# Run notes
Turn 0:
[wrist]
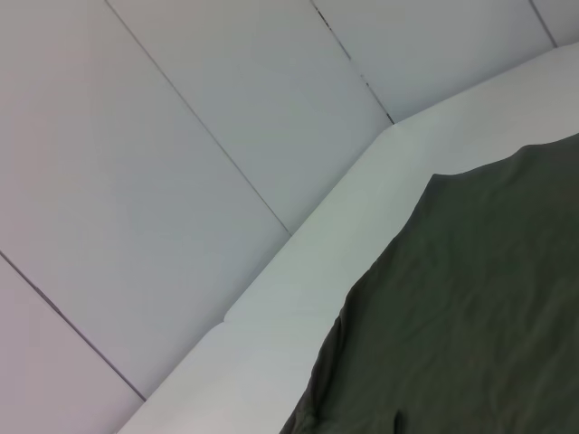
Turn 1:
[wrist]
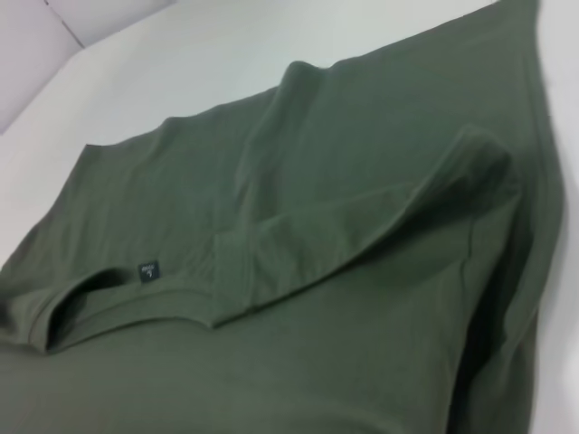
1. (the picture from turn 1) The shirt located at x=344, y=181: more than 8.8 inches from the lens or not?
Yes.
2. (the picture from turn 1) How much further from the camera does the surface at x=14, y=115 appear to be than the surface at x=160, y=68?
The depth of the surface at x=14, y=115 exceeds that of the surface at x=160, y=68 by 9.9 inches.
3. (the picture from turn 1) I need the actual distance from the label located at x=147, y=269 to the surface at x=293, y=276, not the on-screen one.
Measured in 3D, the distance from the label located at x=147, y=269 to the surface at x=293, y=276 is 5.8 inches.
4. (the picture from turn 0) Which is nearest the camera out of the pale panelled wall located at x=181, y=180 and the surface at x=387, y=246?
In the depth comparison of the pale panelled wall located at x=181, y=180 and the surface at x=387, y=246, the closer one is the surface at x=387, y=246.
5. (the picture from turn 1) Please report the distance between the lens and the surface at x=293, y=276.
The estimated depth of the surface at x=293, y=276 from the camera is 12.9 inches.
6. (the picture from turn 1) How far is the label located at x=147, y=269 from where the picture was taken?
The label located at x=147, y=269 sits 16.6 inches from the camera.
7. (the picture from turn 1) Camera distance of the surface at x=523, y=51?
The distance between the lens and the surface at x=523, y=51 is 15.0 inches.
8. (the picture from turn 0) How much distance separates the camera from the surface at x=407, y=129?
The surface at x=407, y=129 appears at a camera distance of 43.2 inches.
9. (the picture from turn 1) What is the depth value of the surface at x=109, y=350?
Seen from the camera, the surface at x=109, y=350 lies at a depth of 14.7 inches.
